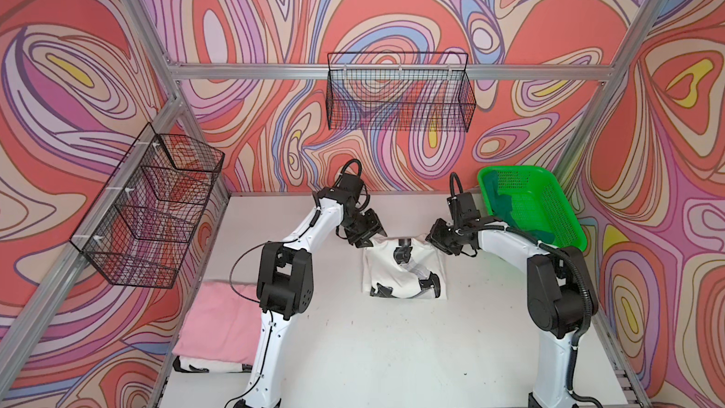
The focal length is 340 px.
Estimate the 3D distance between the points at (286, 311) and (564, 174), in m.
1.063
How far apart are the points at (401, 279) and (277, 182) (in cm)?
60.9
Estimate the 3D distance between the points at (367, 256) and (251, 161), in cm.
53.4
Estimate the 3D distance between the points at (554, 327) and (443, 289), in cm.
40.9
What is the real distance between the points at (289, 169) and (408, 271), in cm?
56.2
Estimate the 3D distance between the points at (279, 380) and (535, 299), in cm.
51.2
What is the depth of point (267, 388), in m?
0.642
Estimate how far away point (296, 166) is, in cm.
119.5
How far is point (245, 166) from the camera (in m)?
1.196
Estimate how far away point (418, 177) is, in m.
1.251
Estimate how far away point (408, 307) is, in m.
0.948
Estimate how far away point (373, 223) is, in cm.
92.2
